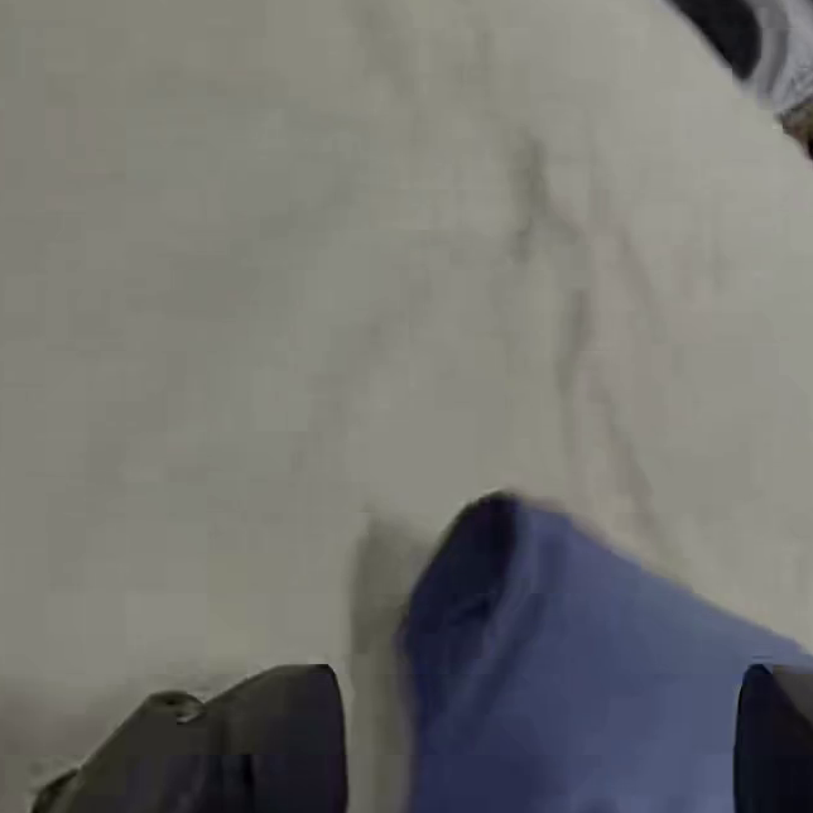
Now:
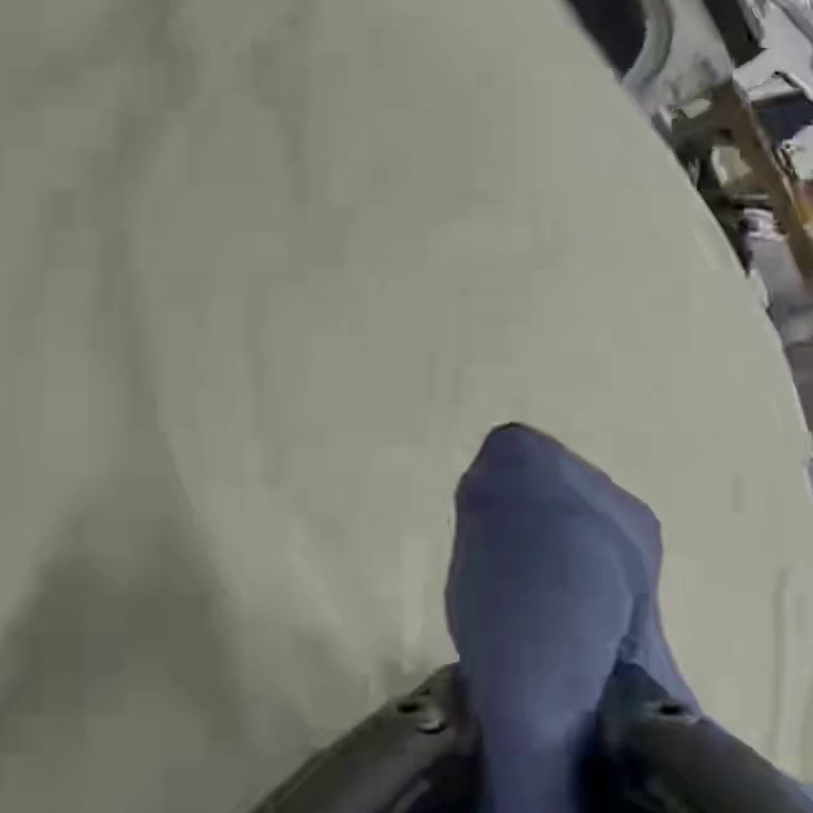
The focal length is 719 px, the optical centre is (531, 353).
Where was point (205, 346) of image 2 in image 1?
[641, 448]
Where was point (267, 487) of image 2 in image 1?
[695, 543]
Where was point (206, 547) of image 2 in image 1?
[681, 593]
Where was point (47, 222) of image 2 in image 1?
[543, 380]
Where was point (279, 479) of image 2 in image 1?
[699, 535]
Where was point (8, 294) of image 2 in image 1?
[546, 443]
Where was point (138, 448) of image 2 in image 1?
[636, 534]
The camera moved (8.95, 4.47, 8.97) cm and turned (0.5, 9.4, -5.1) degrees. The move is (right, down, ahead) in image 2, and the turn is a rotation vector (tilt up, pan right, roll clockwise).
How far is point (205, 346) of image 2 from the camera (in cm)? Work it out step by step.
In image 1: (641, 448)
Lens distortion: too large to triangulate
Estimated depth ≈ 19.7 cm
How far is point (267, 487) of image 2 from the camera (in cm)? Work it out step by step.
In image 1: (695, 543)
Lens distortion: too large to triangulate
Estimated depth ≈ 19.7 cm
